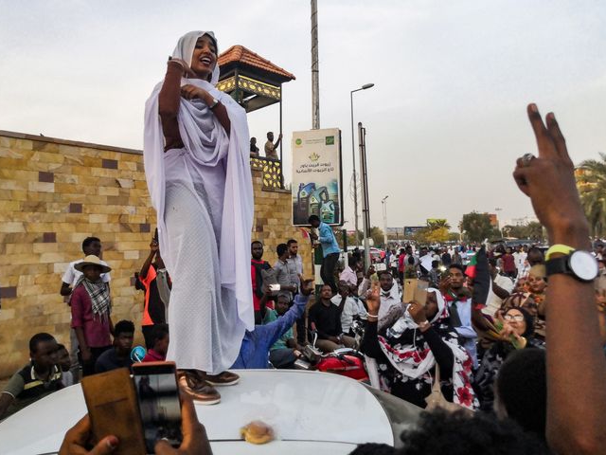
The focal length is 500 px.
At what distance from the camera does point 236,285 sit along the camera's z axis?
253 centimetres

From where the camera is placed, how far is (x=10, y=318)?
7380 mm

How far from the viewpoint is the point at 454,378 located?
3729mm

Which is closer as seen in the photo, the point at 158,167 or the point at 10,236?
the point at 158,167

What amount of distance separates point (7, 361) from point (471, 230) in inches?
2295

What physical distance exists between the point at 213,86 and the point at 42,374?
9.89 feet

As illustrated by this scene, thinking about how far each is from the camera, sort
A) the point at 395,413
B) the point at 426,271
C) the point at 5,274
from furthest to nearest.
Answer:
the point at 426,271 > the point at 5,274 > the point at 395,413

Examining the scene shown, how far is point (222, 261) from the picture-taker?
8.38 feet

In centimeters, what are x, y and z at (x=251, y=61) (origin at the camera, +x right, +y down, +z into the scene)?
(-150, -482, 1438)

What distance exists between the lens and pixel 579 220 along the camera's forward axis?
3.42 ft

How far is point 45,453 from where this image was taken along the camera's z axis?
1.41 meters

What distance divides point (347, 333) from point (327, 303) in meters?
0.66

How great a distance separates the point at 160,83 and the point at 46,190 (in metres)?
6.47

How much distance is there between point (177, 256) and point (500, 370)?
1549 mm

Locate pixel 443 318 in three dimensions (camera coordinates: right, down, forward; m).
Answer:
(1.14, 0.73, 4.05)

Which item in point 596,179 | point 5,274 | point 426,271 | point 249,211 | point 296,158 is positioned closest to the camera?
point 249,211

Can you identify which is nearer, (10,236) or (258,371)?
(258,371)

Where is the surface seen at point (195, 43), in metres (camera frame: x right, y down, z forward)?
(-0.58, -1.00, 2.67)

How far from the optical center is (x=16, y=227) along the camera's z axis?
24.9ft

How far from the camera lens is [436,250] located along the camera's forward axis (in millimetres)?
28150

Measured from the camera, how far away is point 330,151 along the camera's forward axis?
12220mm

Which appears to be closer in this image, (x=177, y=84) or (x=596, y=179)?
(x=177, y=84)

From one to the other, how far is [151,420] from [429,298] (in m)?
3.17
